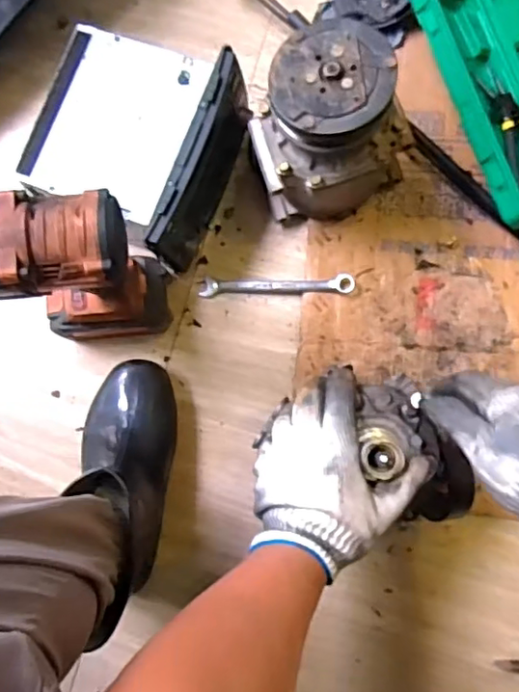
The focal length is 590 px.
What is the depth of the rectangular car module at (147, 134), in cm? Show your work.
Endpoints: (228, 46), (142, 247)
Real span ≈ 23.0 cm
Span in pixels = √((228 − 142)² + (247 − 46)²) = 219 px
Distance from the camera = focal length × real span / span in pixels = 590 × 23.0 / 219 = 62.0 cm
